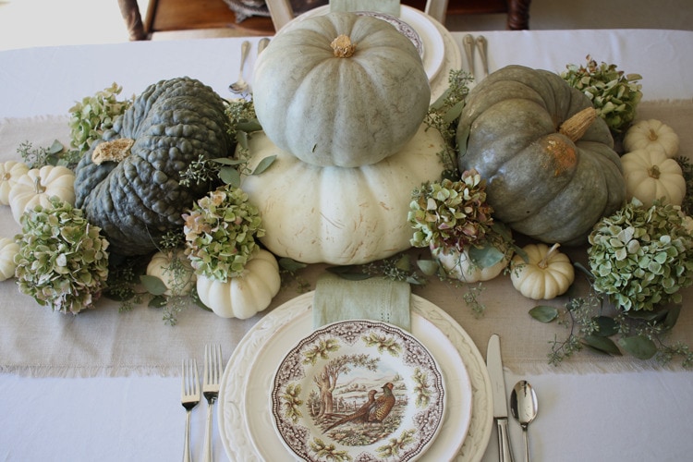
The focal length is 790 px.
From the camera, how far is the white pumpkin seen at column 339, row 201?

4.3 ft

Not the pixel distance, the real one: how far is the dried floral sprig seen at column 61, row 258 from the white pumpkin seen at column 339, row 201?

1.5 ft

Can you tell how far the dried floral sprig seen at column 61, row 258 is from the camera?

4.2 ft

Quick one: depth of the white charger plate seen at column 413, row 21?

5.6 ft

Let me know the depth of the green linen napkin seen at column 361, row 301.

4.3 ft

Give me the range from the camera to the spot at column 375, row 65.

4.0 ft

Give me the depth of the silver spoon seen at column 241, row 80.

5.5 ft

Need depth of the spot at column 508, row 322 from the camera.

4.3 ft

